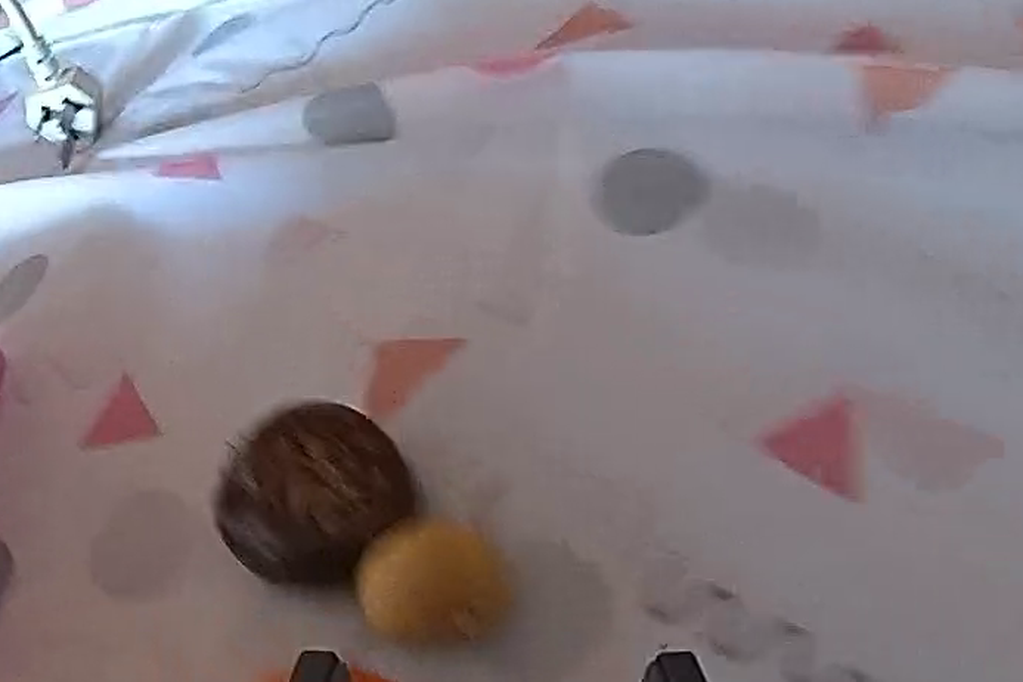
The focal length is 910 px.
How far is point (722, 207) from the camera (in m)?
0.229
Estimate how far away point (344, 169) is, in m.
0.266
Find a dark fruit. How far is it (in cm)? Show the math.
Position in the image: (312, 486)
Endpoints: (243, 563), (377, 425)
Apparent size = sqrt((377 - 243)**2 + (563 - 425)**2) = 192 px
Real size ~ 4.2 cm
Distance from the camera = focal length * real size / apparent size = 910 * 4.2 / 192 = 19.9 cm
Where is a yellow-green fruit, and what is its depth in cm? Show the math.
Position in the image: (436, 579)
Endpoints: (356, 580), (508, 580)
Apparent size = 508 - 356 = 152 px
Real size ~ 3.0 cm
Distance from the camera = focal length * real size / apparent size = 910 * 3.0 / 152 = 18.0 cm
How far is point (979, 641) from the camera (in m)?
0.159
